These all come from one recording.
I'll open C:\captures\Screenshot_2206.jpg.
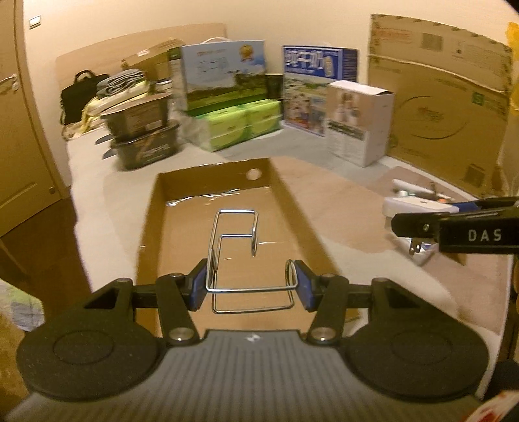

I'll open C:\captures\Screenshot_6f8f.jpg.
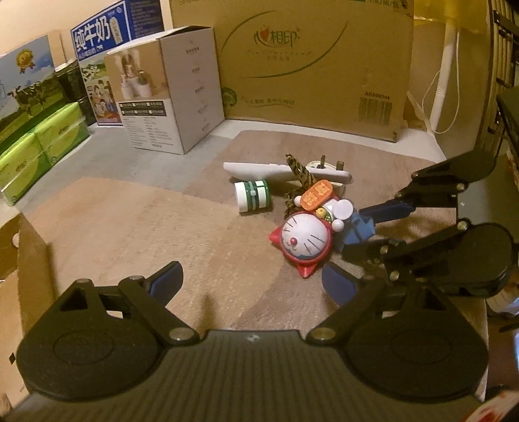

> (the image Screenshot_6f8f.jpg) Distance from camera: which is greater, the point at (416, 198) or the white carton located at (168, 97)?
The white carton located at (168, 97)
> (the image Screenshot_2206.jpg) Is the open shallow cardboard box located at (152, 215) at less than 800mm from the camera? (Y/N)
Y
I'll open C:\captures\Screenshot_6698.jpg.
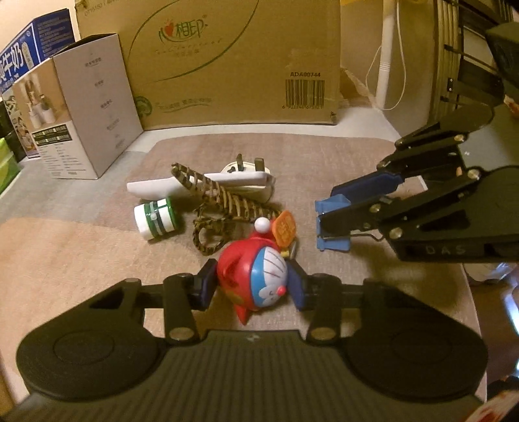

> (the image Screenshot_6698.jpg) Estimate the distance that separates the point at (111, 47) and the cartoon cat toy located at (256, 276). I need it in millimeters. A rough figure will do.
Around 358mm
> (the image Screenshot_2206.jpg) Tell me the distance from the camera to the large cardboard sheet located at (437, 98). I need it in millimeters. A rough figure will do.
Around 406mm
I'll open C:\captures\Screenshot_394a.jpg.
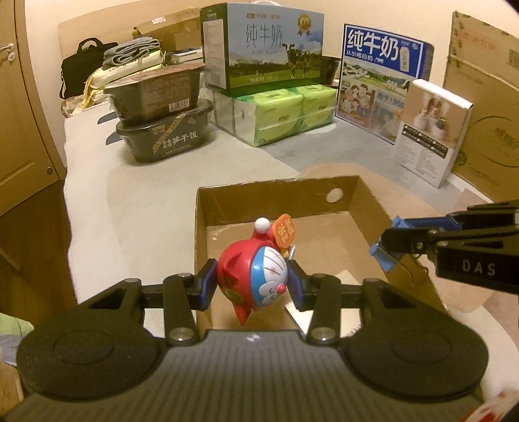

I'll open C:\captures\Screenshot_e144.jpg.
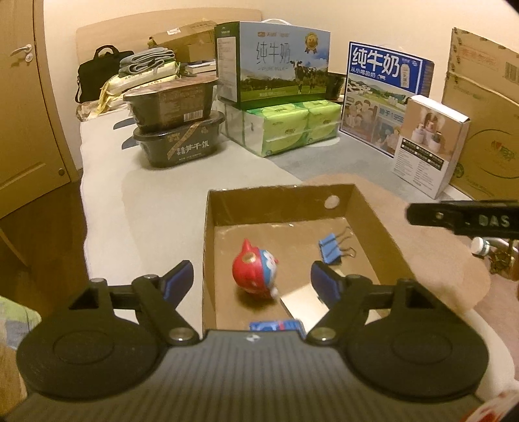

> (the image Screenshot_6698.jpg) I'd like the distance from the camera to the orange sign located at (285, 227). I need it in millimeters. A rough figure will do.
Around 160mm
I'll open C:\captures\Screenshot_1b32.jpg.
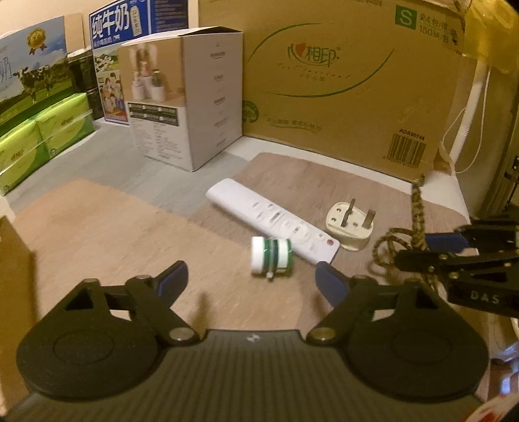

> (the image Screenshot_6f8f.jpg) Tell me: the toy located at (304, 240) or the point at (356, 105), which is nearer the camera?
The toy located at (304, 240)
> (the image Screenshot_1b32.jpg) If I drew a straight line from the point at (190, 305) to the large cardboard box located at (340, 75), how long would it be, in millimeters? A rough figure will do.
Around 323mm
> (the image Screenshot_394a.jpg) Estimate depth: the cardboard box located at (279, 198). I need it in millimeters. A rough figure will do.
Around 305mm
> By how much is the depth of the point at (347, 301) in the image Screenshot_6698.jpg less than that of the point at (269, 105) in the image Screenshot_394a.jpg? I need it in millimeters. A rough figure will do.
347mm
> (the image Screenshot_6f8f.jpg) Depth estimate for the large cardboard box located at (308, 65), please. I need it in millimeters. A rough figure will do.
Around 319mm
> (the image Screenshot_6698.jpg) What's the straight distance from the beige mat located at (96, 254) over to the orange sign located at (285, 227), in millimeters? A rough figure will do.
Around 175mm
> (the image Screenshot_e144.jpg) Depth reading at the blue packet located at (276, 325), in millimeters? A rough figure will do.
Around 203mm
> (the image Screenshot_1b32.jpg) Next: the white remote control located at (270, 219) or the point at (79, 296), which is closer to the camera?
The point at (79, 296)
